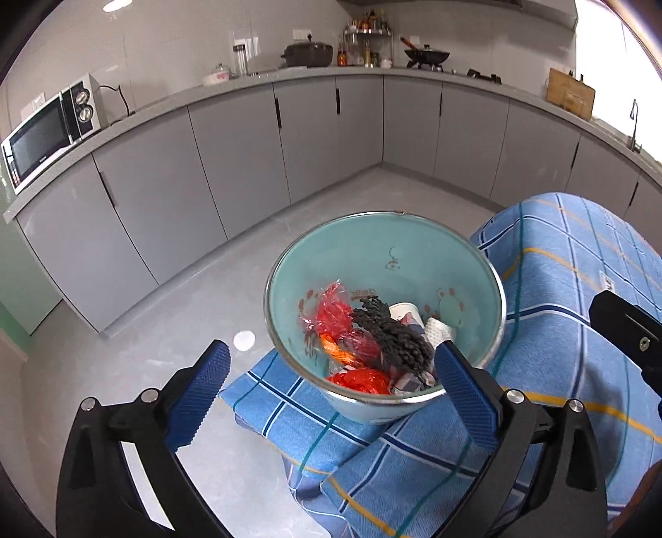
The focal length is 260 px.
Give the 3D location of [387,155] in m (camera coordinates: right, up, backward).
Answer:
(0.405, 0.838, -1.668)

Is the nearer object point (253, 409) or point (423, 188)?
point (253, 409)

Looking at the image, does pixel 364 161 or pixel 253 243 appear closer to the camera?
pixel 253 243

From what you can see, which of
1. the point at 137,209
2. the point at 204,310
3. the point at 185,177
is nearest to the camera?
the point at 137,209

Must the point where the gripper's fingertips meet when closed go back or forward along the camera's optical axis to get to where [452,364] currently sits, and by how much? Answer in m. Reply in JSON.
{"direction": "back", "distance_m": 0.040}

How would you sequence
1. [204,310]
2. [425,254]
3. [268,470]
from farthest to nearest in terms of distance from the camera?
1. [204,310]
2. [268,470]
3. [425,254]

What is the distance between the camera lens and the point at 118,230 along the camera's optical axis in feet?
2.295

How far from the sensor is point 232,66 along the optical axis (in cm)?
99.9

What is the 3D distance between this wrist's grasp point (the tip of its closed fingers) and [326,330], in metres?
0.184

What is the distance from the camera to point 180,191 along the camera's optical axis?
0.838 meters

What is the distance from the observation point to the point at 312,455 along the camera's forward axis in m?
0.295

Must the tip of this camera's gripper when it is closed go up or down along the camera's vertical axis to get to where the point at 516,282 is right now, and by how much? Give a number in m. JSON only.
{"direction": "up", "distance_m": 0.024}

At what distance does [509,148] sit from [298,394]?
150.0cm

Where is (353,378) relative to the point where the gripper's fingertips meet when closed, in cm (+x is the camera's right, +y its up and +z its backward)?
(2.3, -7.4, -11.5)

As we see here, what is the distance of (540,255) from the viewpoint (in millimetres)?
207

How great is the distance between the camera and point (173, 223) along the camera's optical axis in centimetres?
88.1

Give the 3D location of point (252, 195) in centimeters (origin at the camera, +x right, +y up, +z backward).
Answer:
(-36.8, 35.7, -112.0)

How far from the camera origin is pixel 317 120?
3.758 feet

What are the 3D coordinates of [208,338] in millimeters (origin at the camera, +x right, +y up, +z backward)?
(-468, -251, -870)

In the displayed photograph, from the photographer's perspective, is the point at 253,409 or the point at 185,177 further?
the point at 185,177

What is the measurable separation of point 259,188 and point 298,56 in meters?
0.883

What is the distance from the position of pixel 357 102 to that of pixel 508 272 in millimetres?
1420

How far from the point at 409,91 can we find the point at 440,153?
44.4 centimetres

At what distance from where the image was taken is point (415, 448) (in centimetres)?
18.6

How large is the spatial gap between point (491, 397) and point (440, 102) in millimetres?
1612

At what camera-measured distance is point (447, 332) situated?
26.6cm

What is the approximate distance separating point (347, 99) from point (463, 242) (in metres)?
1.334
